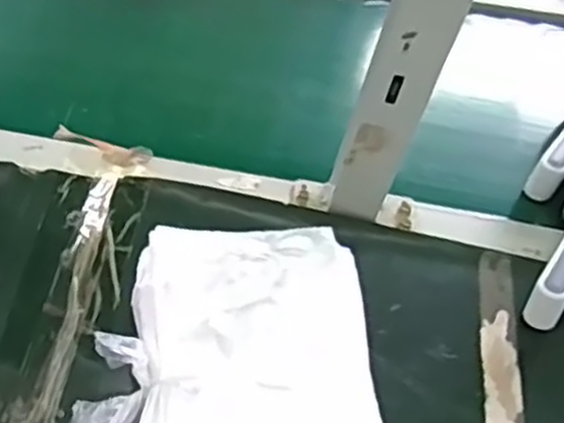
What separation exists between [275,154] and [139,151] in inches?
5.05

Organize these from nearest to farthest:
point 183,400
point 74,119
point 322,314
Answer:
point 183,400 < point 322,314 < point 74,119

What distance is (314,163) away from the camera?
2.288 feet

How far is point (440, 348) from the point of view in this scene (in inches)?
22.43

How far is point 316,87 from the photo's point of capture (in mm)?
766

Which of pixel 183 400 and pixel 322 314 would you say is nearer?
pixel 183 400

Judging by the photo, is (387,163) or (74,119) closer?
(387,163)

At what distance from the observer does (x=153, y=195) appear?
0.603m

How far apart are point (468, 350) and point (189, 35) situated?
426 mm

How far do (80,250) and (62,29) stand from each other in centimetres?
31.8

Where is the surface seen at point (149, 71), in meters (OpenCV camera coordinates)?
(-0.135, -0.141, 0.750)

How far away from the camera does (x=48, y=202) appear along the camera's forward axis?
599 mm

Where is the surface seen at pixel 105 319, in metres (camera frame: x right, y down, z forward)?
(-0.129, 0.079, 0.528)

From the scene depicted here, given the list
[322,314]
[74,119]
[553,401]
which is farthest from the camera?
[74,119]

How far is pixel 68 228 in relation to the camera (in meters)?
0.585

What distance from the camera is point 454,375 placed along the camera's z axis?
55.9 centimetres

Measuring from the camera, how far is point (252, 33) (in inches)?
31.68

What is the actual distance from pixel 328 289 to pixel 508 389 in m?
0.153

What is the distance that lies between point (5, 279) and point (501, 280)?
0.387m

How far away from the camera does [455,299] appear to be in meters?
0.600

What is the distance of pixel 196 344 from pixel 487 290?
25.6 cm

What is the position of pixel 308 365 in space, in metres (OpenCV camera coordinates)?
(0.015, 0.099, 0.483)

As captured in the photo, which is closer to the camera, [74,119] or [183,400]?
[183,400]
